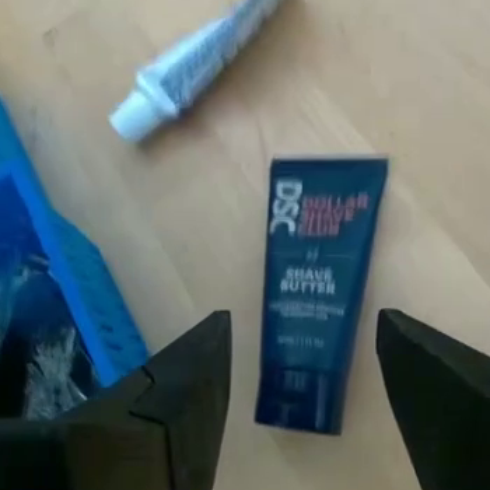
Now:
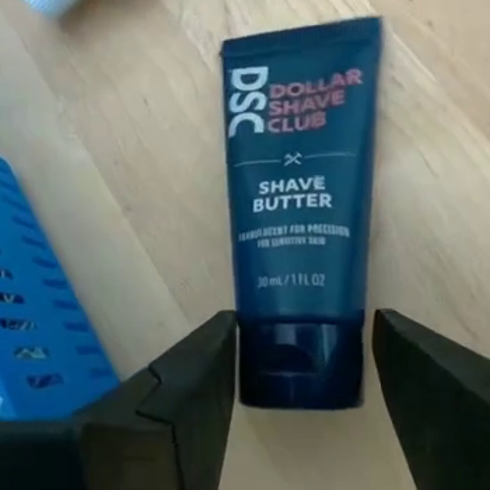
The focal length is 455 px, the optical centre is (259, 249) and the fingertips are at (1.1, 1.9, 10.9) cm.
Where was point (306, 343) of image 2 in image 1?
[306, 385]
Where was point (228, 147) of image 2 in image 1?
[268, 240]
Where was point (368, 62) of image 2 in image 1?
[375, 191]
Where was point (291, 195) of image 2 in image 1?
[308, 282]
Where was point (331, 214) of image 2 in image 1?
[333, 299]
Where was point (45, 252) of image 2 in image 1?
[126, 315]
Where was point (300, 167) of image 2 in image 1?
[316, 262]
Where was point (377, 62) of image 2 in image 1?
[381, 192]
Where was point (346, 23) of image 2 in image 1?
[364, 160]
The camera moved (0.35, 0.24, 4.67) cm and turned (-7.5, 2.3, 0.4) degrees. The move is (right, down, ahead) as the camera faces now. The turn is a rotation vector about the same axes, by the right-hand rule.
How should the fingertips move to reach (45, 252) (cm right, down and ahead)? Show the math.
Match in image 1: (126, 315)
Lens distortion: small
Without the rotation = (126, 315) rotated by (7.5, -2.3, -0.4) degrees = (108, 256)
Parallax in x = 108 - 45 = 63 px
Pixels from centre = 108 - 259 = -151 px
Depth = (focal length × move right - pixels from centre × move ahead) / parallax = (455 × 0.35 - (-151) × 4.67) / 63 = (159.25 - (-705.17)) / 63 = 864.42 / 63 = 13.7 cm
Right of the camera = (x - centre x) × depth / focal length = (45 - 259) × 13.7 / 455 = -6.4 cm
Down from the camera = (y - centre y) × depth / focal length = (252 - 249) × 13.7 / 455 = 0.1 cm
Offset = (right, down, depth) - fingertips = (-6.4, 0.1, 13.7) - (1.1, 1.9, 10.9) = (-7.5, -1.8, 2.8) cm
Between the fingers? no
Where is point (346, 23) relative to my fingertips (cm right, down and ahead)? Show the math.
Match in image 1: (364, 160)
Lens distortion: small
Without the rotation = (364, 160) rotated by (7.5, -2.3, -0.4) degrees = (347, 97)
Parallax in y = 97 - 23 = 74 px
Pixels from centre = 97 - 249 = -152 px
Depth = (focal length × move down - pixels from centre × move ahead) / parallax = (455 × 0.24 - (-152) × 4.67) / 74 = (109.2 - (-709.84)) / 74 = 819.04 / 74 = 11.1 cm
Right of the camera = (x - centre x) × depth / focal length = (346 - 259) × 11.1 / 455 = 2.1 cm
Down from the camera = (y - centre y) × depth / focal length = (23 - 249) × 11.1 / 455 = -5.5 cm
Offset = (right, down, depth) - fingertips = (2.1, -5.5, 11.1) - (1.1, 1.9, 10.9) = (1.0, -7.4, 0.2) cm
Between the fingers? no
